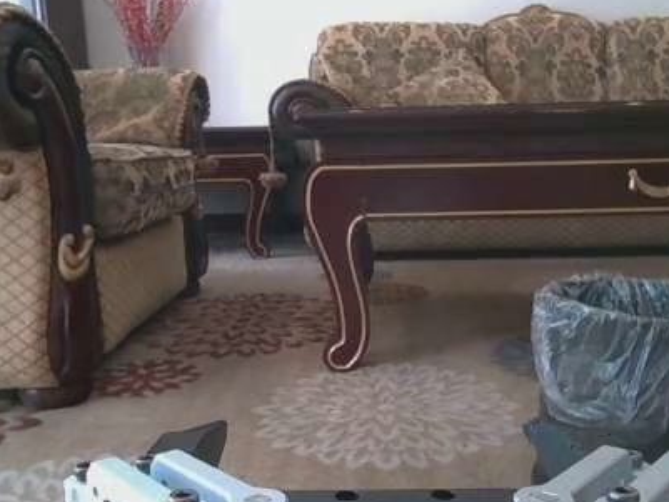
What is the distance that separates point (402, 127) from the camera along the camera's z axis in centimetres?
121.5

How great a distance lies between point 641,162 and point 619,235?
125.4 centimetres

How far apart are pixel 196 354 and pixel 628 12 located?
8.994 feet

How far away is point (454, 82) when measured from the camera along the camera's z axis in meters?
2.751

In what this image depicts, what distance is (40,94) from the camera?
1060mm

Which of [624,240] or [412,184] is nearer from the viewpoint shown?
[412,184]

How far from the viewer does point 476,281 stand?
210.8cm

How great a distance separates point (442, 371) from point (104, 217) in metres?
0.731

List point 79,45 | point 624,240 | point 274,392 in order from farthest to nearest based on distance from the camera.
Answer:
1. point 79,45
2. point 624,240
3. point 274,392

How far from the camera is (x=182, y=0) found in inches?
125.85

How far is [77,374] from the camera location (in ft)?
3.838

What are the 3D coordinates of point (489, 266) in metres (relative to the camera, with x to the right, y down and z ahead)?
(0.549, 0.055, 2.317)

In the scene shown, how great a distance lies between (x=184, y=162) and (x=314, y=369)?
0.640 meters

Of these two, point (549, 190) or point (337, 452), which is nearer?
point (337, 452)

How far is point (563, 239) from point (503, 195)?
1.261 meters

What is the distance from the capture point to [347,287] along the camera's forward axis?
50.95 inches

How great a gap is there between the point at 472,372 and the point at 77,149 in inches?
33.29

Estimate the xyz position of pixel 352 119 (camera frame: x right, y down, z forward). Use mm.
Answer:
(34, -237, 1204)

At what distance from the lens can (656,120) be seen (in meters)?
1.188

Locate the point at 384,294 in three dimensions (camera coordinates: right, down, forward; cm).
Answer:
(15.0, 13.1, 196.0)

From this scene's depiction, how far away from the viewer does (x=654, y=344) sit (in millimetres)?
690

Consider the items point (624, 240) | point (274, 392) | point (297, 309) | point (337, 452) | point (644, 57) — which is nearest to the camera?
point (337, 452)

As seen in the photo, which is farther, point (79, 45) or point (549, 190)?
point (79, 45)
